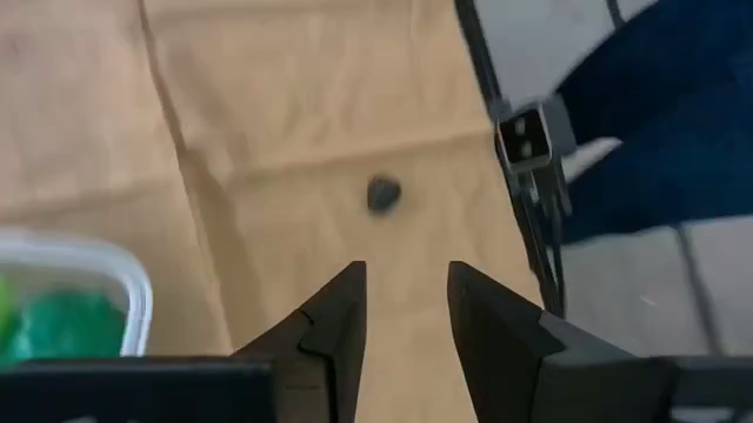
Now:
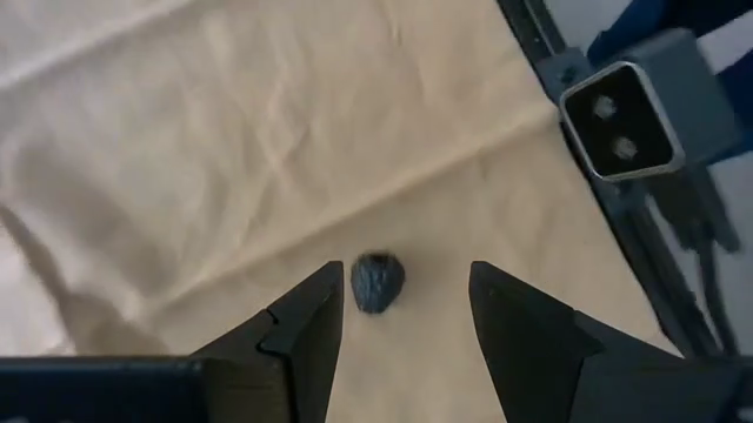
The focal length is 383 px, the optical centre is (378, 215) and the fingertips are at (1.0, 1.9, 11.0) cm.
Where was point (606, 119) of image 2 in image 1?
[519, 135]
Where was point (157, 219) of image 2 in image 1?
[248, 119]
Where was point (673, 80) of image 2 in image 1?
[554, 119]
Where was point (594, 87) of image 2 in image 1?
[518, 116]
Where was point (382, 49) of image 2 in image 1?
[406, 62]
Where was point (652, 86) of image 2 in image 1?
[545, 120]
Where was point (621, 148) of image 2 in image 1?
[524, 153]
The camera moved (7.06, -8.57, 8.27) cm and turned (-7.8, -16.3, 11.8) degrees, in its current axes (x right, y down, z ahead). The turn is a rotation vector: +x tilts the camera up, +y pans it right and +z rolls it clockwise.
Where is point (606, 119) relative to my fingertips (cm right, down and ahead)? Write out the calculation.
Same point in image 1: (519, 135)
Lens distortion: small
Without the rotation = (519, 135) rotated by (7.8, 16.3, -11.8) degrees = (641, 14)
Disparity in y = 14 - 119 = -105 px
Pixels from centre = 14 - 215 = -201 px
Depth = (focal length * move down - pixels from centre * move ahead) / disparity = (383 * (-8.57) - (-201) * 8.27) / (-105) = (-3282.31 - (-1662.27)) / (-105) = -1620.04 / (-105) = 15.4 cm
Right of the camera = (x - centre x) * depth / focal length = (606 - 378) * 15.4 / 383 = 9.2 cm
Down from the camera = (y - centre y) * depth / focal length = (119 - 215) * 15.4 / 383 = -3.9 cm
From the fingertips = (right, down, depth) - fingertips = (9.2, -3.9, 15.4) - (1.0, 1.9, 11.0) = (8.2, -5.8, 4.4) cm
Between the fingers? no
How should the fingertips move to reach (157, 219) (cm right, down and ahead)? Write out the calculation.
Same point in image 1: (248, 119)
Lens distortion: small
Without the rotation = (248, 119) rotated by (7.8, 16.3, -11.8) degrees = (337, 87)
Disparity in x = 337 - 157 = 180 px
Pixels from centre = 337 - 378 = -41 px
Depth = (focal length * move right - pixels from centre * move ahead) / disparity = (383 * 7.06 - (-41) * 8.27) / 180 = (2703.98 - (-339.07)) / 180 = 3043.05 / 180 = 16.9 cm
Right of the camera: about -9.9 cm
Down from the camera: about 0.2 cm
From the fingertips = (right, down, depth) - fingertips = (-9.9, 0.2, 16.9) - (1.0, 1.9, 11.0) = (-10.9, -1.7, 5.9) cm
Between the fingers? no
